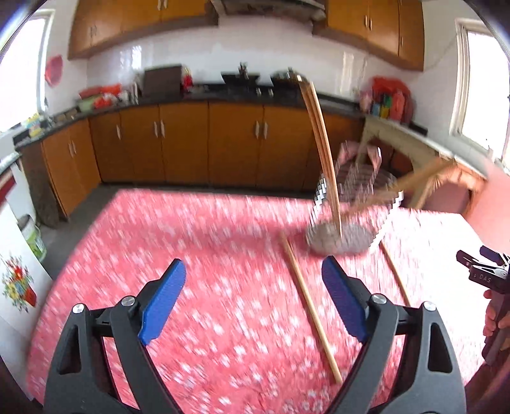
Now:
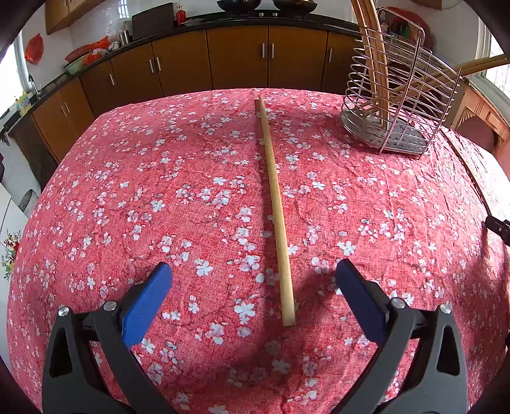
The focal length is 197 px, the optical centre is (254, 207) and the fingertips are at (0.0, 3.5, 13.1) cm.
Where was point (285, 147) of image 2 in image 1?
[264, 259]
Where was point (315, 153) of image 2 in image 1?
[283, 262]
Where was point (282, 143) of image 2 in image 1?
[263, 255]
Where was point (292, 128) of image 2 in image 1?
[271, 243]
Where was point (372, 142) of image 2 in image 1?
[324, 250]
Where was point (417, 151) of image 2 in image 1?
[362, 249]
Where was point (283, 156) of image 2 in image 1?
[263, 266]
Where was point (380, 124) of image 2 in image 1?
[336, 231]
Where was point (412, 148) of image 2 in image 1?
[358, 247]
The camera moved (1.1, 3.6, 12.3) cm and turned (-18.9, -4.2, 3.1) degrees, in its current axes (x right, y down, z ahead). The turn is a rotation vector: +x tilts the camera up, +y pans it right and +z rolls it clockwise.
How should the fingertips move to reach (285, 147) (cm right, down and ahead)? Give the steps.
Same point in image 1: (264, 259)
Lens distortion: too large to triangulate
Estimated depth ≈ 18.3 cm
Right of the camera = (x - centre x) · depth / focal length = (285 - 254) · 18.3 / 197 = 2.9 cm
Down from the camera = (y - centre y) · depth / focal length = (147 - 207) · 18.3 / 197 = -5.6 cm
From the fingertips = (right, down, depth) - fingertips = (2.9, -5.6, 18.3) - (0.0, 3.5, 13.1) = (2.9, -9.1, 5.2) cm
Would the fingertips close on that exact spot? no
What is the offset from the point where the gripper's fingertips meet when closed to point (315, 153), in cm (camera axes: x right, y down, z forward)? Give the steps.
Same point in image 1: (283, 262)
Lens distortion: too large to triangulate
Estimated depth ≈ 17.8 cm
Right of the camera ≈ 5.8 cm
Down from the camera ≈ -5.2 cm
From the fingertips = (right, down, depth) - fingertips = (5.8, -5.2, 17.8) - (0.0, 3.5, 13.1) = (5.8, -8.7, 4.7) cm
Would the fingertips close on that exact spot? no
